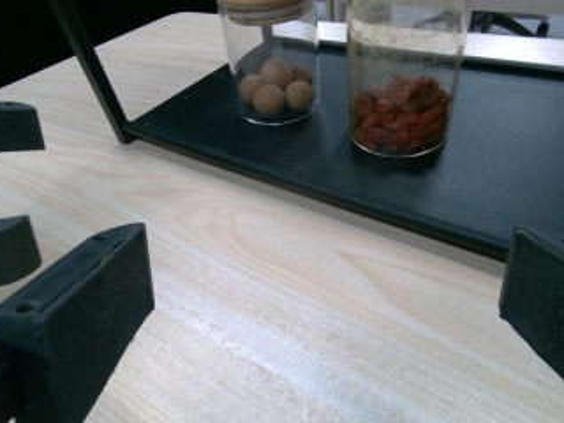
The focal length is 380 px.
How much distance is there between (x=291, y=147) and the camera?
0.850 feet

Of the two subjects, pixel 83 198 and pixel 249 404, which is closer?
pixel 249 404

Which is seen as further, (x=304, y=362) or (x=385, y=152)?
(x=385, y=152)

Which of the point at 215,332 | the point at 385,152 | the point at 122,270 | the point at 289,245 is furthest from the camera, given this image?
the point at 385,152

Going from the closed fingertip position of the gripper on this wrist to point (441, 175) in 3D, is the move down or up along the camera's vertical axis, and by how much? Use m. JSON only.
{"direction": "up", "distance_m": 0.028}

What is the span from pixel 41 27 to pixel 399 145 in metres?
1.046

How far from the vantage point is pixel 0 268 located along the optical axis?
4.97 inches

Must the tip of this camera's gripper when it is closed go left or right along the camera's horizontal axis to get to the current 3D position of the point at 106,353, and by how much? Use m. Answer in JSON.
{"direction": "left", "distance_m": 0.046}

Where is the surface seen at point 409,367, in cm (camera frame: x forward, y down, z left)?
(14.9, 6.1, -5.0)

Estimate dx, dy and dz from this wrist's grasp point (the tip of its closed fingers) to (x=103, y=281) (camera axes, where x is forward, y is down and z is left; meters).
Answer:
(-0.038, 0.007, 0.046)

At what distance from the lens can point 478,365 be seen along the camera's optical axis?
146 millimetres

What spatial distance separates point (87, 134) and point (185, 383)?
0.249m

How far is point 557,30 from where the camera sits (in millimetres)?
1930

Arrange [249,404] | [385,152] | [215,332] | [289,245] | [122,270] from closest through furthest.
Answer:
[122,270]
[249,404]
[215,332]
[289,245]
[385,152]

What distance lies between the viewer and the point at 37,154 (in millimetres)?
311

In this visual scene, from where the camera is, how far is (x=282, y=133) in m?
0.274

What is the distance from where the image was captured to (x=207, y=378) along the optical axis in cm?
15.6

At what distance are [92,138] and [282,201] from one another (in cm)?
18.7

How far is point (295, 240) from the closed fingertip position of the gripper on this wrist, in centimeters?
9.5

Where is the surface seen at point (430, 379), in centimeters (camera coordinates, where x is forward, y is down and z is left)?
(14.4, 6.4, -5.7)

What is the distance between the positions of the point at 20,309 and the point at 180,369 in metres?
0.111

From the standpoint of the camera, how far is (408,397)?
141 millimetres

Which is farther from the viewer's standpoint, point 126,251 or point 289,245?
point 289,245

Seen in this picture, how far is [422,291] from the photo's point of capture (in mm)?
174

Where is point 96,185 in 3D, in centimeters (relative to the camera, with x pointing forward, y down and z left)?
(26.8, -1.8, 12.9)

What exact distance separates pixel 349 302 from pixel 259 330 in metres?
0.042

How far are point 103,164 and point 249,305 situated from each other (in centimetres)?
17.8
